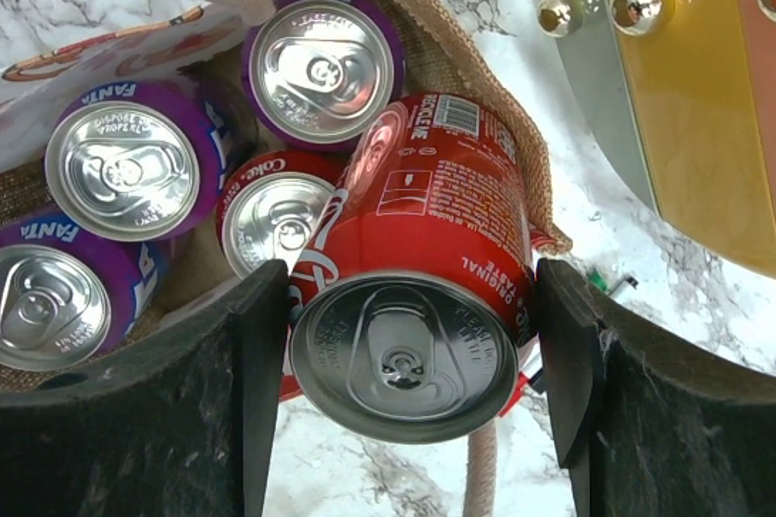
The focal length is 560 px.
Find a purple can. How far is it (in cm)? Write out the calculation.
Pixel: (321, 67)
Edges: (268, 127), (373, 6)
Apparent span = √((373 − 268)² + (127 − 6)²) = 160 px
Physical span ≈ 6.1 cm
Depth = focal length × physical span / apparent span = 560 × 6.1 / 160 = 21.4 cm
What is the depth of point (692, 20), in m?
0.193
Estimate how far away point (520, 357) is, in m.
0.130
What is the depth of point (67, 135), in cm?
20.3
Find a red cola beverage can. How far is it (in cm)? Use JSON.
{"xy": [410, 291], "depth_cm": 12.1}
